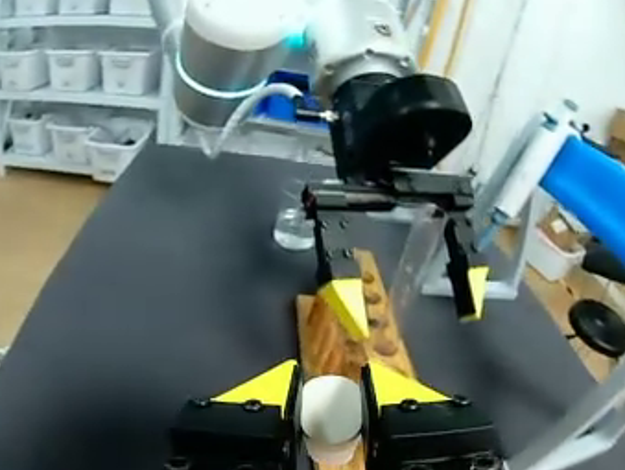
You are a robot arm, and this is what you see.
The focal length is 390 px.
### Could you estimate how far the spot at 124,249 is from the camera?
I'd estimate 18.2 in.

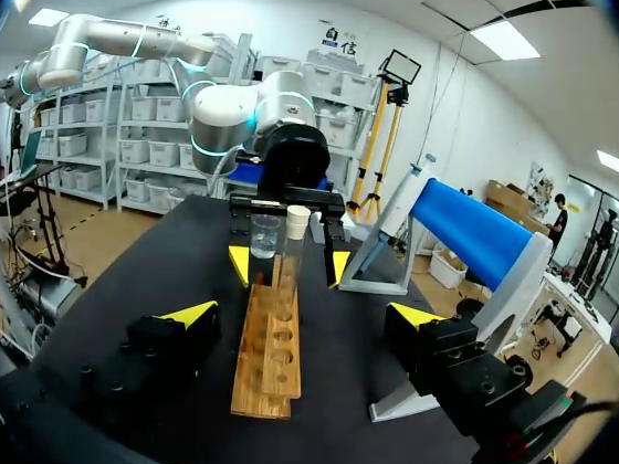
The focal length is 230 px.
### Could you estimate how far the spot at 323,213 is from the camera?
I'd estimate 11.0 in.

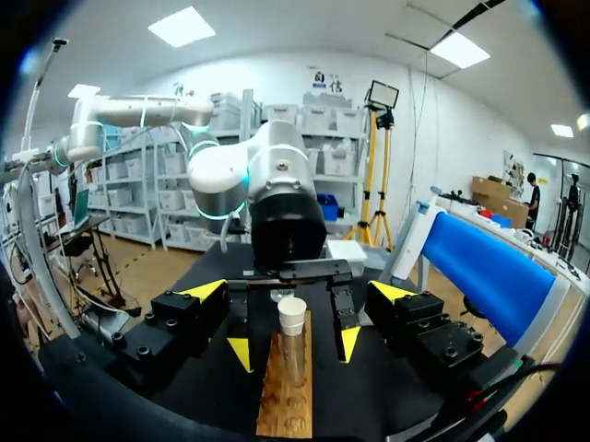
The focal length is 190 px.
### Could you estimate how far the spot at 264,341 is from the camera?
I'd estimate 12.4 in.

